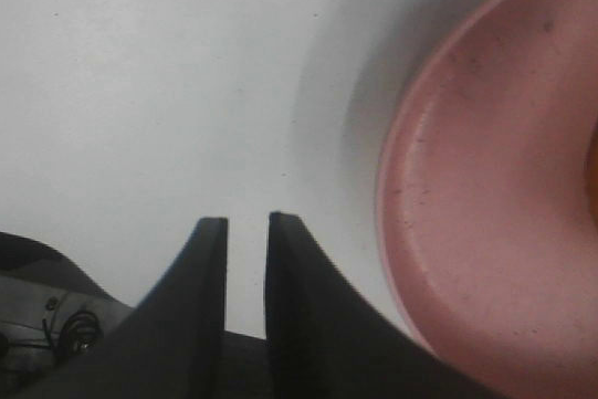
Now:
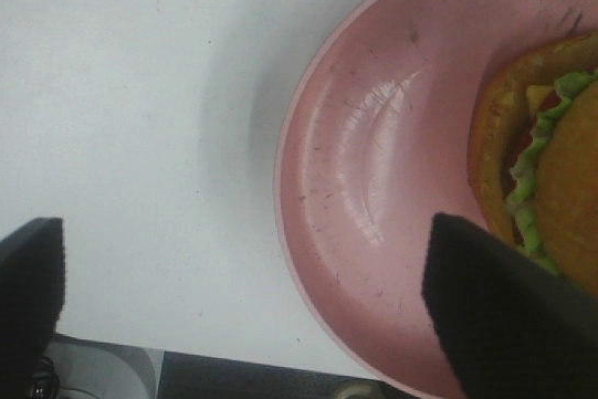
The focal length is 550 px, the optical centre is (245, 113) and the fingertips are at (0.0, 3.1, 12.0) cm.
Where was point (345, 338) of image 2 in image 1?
[425, 334]
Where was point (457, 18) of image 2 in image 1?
out of view
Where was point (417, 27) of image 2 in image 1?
[554, 14]
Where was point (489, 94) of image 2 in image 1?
out of view
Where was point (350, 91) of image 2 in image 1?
[468, 81]
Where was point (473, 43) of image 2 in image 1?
out of view
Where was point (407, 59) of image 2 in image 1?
[535, 49]
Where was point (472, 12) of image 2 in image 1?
out of view
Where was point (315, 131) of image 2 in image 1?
[423, 122]
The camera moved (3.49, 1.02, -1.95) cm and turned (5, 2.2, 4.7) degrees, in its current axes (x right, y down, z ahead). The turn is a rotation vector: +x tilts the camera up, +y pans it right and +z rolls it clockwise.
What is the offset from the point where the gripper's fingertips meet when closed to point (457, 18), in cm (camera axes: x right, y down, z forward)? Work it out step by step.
Match in image 1: out of view, so can't triangulate
Estimated depth ≈ 24.7 cm
Right of the camera = (x − centre x) × depth / focal length = (457 − 245) × 24.7 / 550 = 9.5 cm
Down from the camera = (y − centre y) × depth / focal length = (18 − 113) × 24.7 / 550 = -4.3 cm
From the fingertips = (right, down, depth) − fingertips = (9.5, -4.3, 24.7) − (0.0, 3.1, 12.0) = (9.5, -7.4, 12.7) cm
Would the fingertips close on that exact spot? no
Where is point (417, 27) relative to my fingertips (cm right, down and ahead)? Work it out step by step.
Match in image 1: (554, 14)
Lens distortion: small
Without the rotation = (554, 14) rotated by (-5, -2.2, -4.7) degrees = (516, 41)
Parallax in x = 516 − 417 = 99 px
Pixels from centre = 516 − 245 = 271 px
Depth = (focal length × move right − pixels from centre × move ahead) / parallax = (550 × 3.49 − 271 × (-1.95)) / 99 = (1919.5 − (-528.45)) / 99 = 2447.95 / 99 = 24.7 cm
Right of the camera = (x − centre x) × depth / focal length = (417 − 245) × 24.7 / 550 = 7.7 cm
Down from the camera = (y − centre y) × depth / focal length = (27 − 113) × 24.7 / 550 = -3.9 cm
From the fingertips = (right, down, depth) − fingertips = (7.7, -3.9, 24.7) − (0.0, 3.1, 12.0) = (7.7, -7.0, 12.7) cm
Would the fingertips close on that exact spot? no
